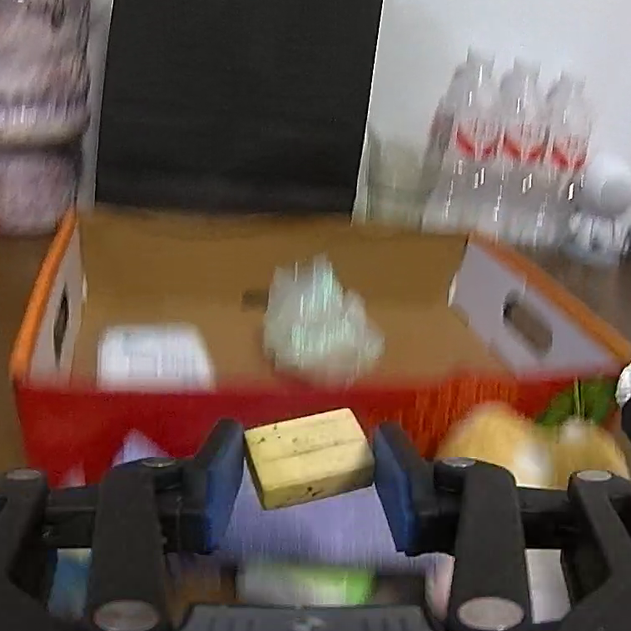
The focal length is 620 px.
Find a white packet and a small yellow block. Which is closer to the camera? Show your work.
White packet: pixel (151, 358), depth ~ 32.2 cm
Small yellow block: pixel (309, 458), depth ~ 13.1 cm
Compare the depths: 13.1 < 32.2
Closer: small yellow block
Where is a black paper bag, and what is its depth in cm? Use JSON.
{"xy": [238, 67], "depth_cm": 55.6}
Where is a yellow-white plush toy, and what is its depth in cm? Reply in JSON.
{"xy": [522, 454], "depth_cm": 26.1}
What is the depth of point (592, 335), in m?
0.36
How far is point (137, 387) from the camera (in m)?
0.25
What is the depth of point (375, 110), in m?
0.70
